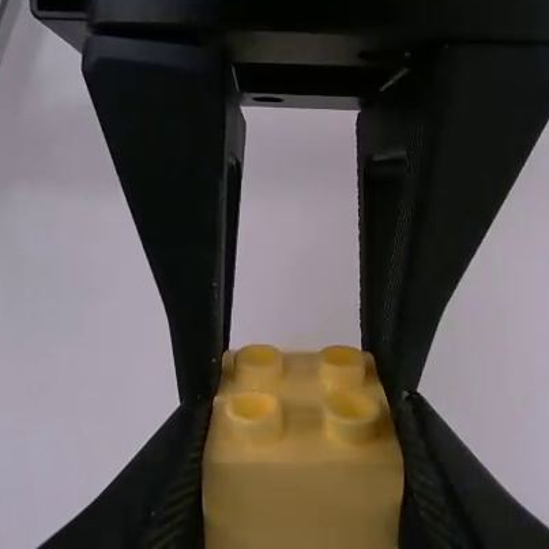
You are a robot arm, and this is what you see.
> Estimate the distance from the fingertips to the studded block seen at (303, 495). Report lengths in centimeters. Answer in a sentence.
The studded block seen at (303, 495) sits 1.5cm from the gripper's fingertips.
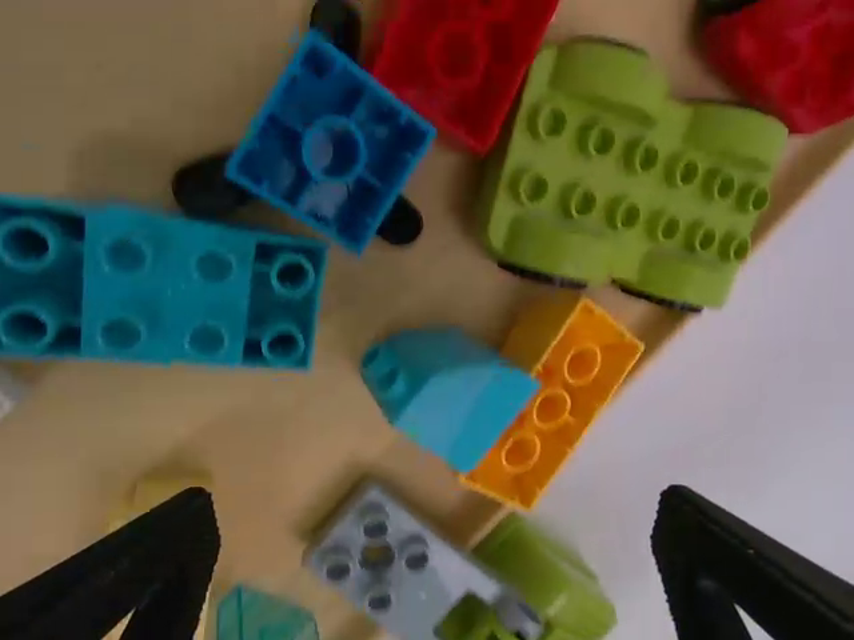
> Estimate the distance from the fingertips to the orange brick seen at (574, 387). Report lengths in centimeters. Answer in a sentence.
The orange brick seen at (574, 387) sits 8.2cm from the gripper's fingertips.
